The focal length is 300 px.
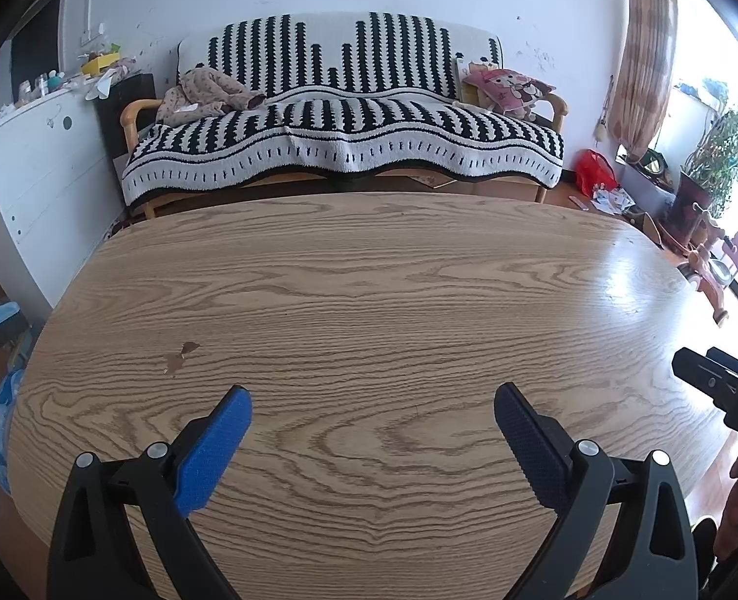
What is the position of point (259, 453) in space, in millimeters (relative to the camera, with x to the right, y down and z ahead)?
(-79, 110, 185)

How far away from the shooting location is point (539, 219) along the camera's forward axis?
439 mm

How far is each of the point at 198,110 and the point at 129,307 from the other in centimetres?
92.4

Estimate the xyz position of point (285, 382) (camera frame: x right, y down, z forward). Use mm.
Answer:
(-67, 66, 228)

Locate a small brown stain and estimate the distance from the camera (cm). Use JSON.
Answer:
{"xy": [179, 356], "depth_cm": 23.5}

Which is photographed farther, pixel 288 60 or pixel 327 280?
pixel 288 60

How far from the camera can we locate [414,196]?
454 millimetres

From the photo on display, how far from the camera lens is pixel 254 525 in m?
0.147

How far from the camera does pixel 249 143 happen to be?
750mm

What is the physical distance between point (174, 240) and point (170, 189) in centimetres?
61.0

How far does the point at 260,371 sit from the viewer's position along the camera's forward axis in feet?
0.765

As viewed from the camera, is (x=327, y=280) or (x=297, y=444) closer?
(x=297, y=444)

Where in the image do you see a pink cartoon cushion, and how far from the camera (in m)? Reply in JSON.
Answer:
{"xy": [506, 86], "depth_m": 0.901}

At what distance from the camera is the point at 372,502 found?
0.166m

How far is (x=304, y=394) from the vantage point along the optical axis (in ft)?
0.728

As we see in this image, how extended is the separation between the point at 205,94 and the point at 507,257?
4.140 feet

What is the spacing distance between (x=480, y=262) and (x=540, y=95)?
110.1 centimetres

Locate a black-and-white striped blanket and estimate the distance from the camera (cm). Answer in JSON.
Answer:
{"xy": [339, 128], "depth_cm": 77.4}

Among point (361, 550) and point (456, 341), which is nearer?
point (361, 550)

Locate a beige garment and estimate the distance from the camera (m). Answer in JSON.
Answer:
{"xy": [208, 89], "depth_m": 0.869}

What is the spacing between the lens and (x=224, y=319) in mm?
269

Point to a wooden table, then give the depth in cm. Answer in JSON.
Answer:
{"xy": [369, 287], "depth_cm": 30.6}
